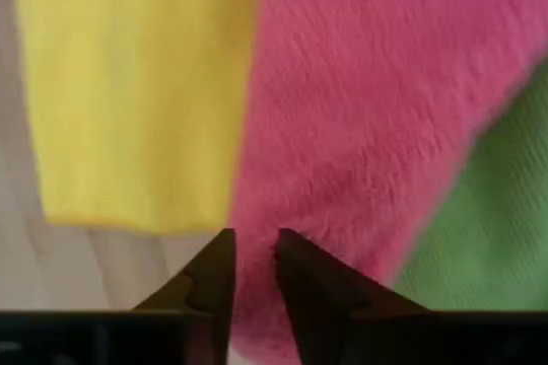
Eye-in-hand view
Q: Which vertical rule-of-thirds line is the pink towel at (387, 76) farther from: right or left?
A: left
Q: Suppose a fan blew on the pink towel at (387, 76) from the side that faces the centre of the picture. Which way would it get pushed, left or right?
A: right
